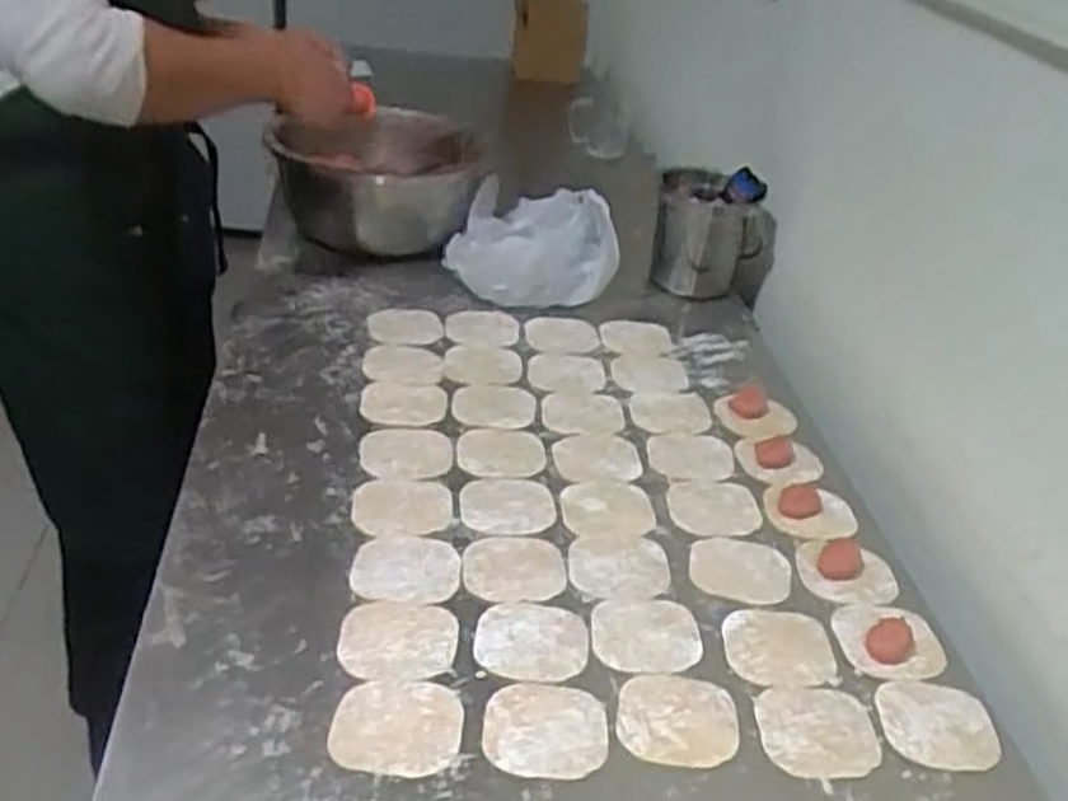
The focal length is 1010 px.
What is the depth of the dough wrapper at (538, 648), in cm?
73.9
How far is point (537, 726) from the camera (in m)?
0.67
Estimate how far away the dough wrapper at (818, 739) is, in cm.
69.6
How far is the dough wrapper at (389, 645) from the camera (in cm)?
72.5
